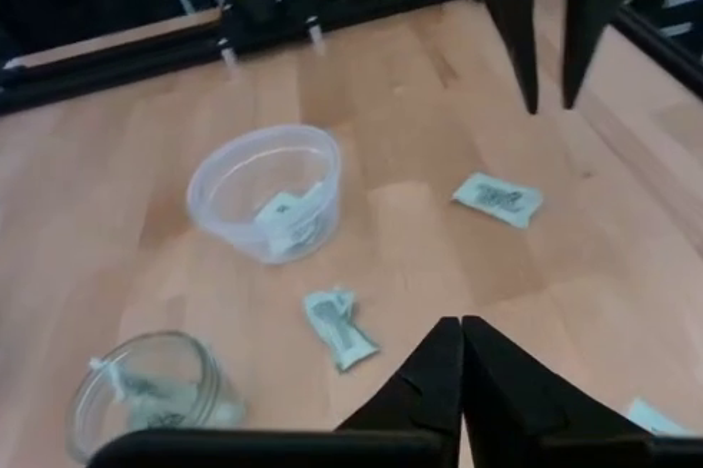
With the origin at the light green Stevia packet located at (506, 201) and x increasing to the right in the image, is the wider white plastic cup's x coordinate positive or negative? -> negative
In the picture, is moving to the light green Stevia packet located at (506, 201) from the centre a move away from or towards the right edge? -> towards
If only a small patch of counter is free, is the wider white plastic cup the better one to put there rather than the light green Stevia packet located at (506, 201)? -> no
